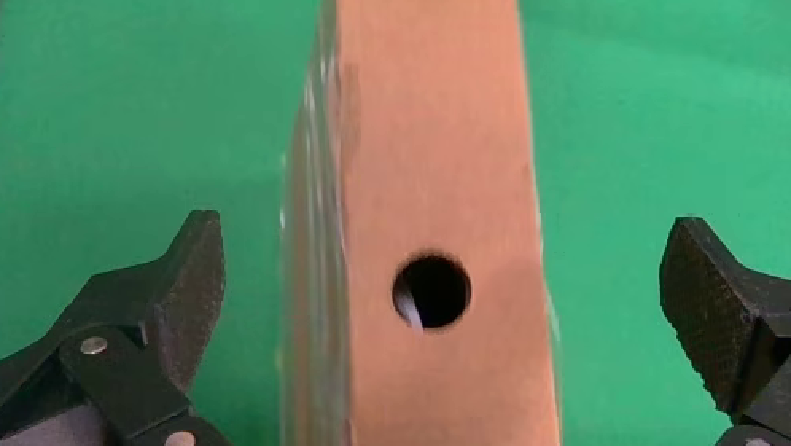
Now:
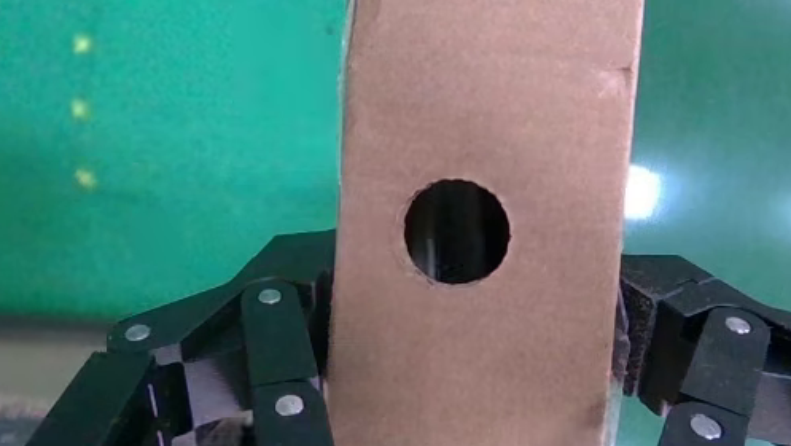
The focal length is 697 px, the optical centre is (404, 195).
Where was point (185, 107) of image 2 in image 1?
hidden
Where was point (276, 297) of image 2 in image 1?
on the gripper
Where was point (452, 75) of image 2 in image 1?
moved
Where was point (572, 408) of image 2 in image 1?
moved
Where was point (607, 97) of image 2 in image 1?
moved
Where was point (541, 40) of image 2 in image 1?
moved
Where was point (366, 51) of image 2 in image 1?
moved
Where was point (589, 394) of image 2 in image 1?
moved
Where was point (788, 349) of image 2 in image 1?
on the gripper
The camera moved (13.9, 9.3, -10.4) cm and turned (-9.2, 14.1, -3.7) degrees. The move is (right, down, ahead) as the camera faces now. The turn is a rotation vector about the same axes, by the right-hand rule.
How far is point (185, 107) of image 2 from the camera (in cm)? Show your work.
Match in image 1: hidden, so can't triangulate
Depth by eye ≈ 54.8 cm
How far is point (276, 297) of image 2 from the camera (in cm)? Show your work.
Match in image 1: it moves with the camera, so can't triangulate
Depth by eye ≈ 11.6 cm
